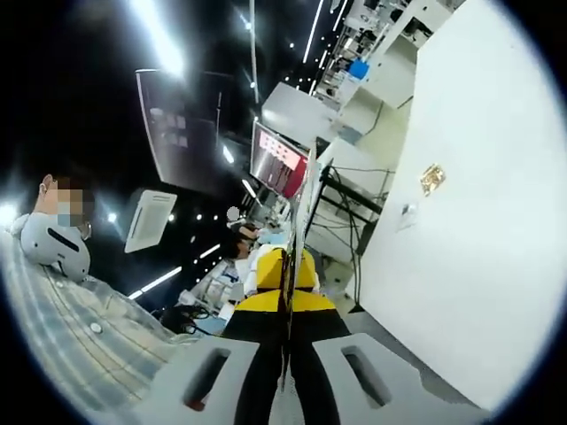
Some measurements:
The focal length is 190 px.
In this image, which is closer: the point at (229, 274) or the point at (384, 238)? The point at (384, 238).
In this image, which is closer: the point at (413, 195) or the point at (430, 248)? The point at (430, 248).
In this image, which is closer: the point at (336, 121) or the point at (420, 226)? The point at (420, 226).
